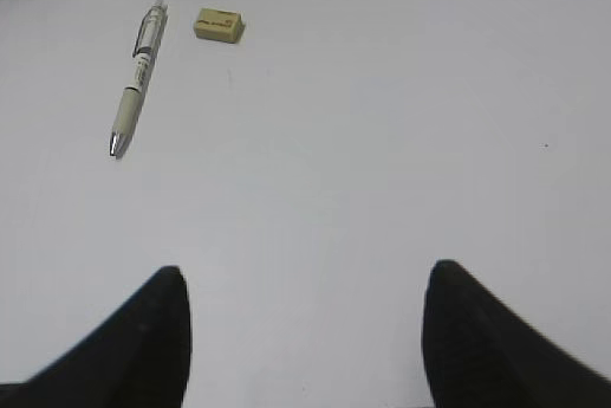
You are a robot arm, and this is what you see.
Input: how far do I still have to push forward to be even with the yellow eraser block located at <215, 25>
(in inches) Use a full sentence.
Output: To be level with the yellow eraser block located at <215, 25>, the gripper must still advance 13.5 inches.
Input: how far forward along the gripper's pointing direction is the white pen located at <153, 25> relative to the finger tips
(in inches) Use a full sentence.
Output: The fingertips would come level with the white pen located at <153, 25> after a forward move of 14.2 inches.
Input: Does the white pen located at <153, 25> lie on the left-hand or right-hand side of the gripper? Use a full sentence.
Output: For alignment with the white pen located at <153, 25>, the direction of travel is left.
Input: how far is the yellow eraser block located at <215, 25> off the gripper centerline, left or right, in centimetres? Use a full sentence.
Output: The sideways correction needed to align the end effector with the yellow eraser block located at <215, 25> is 6.2 centimetres to the left.
